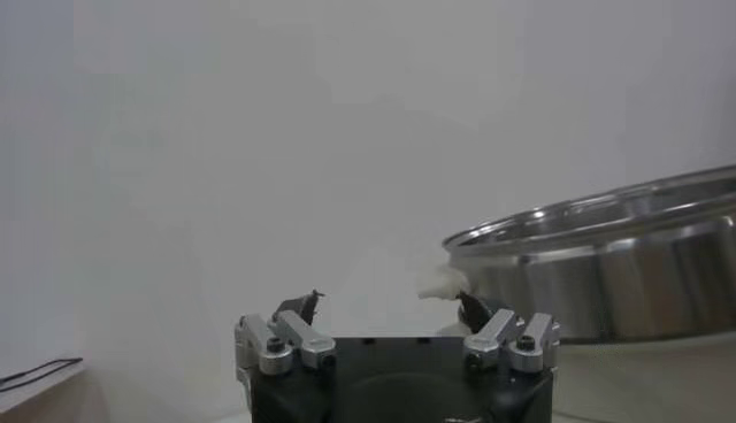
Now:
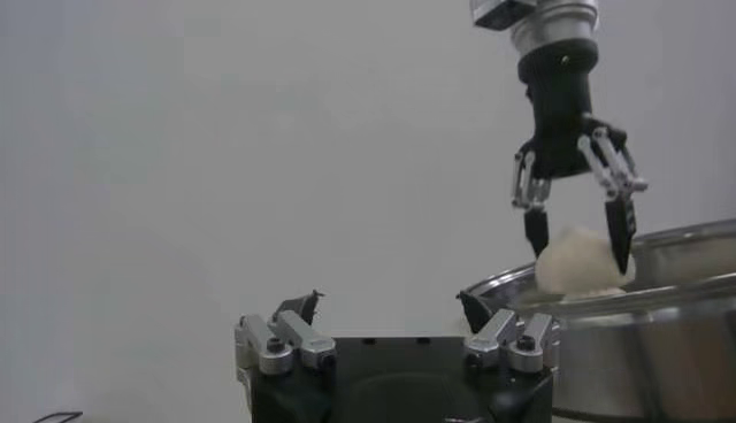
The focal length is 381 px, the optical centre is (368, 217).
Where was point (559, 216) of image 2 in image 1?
[543, 175]
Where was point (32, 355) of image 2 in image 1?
[29, 305]
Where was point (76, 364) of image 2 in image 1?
[73, 314]
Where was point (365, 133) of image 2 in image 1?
[353, 89]
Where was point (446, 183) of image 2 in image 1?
[433, 140]
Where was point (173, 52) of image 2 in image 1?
[154, 0]
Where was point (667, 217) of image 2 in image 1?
[646, 177]
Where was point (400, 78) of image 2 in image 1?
[389, 32]
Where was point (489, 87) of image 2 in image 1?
[478, 44]
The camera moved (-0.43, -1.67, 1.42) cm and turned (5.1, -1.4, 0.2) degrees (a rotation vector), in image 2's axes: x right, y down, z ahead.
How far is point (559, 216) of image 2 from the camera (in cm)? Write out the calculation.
Match in image 1: (543, 175)
Lens distortion: small
Corrected for the turn = (543, 175) rotated by (-5.1, 1.4, -0.2) degrees = (553, 208)
Shift in y = 208 − 216 = -8 px, too small to triangulate
Estimated depth ≈ 71.7 cm
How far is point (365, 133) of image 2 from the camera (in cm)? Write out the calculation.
Match in image 1: (353, 89)
Lens distortion: small
Corrected for the turn = (353, 89) rotated by (-5.1, 1.4, -0.2) degrees = (362, 126)
Shift in y = 126 − 133 = -7 px, too small to triangulate
Estimated depth ≈ 64.9 cm
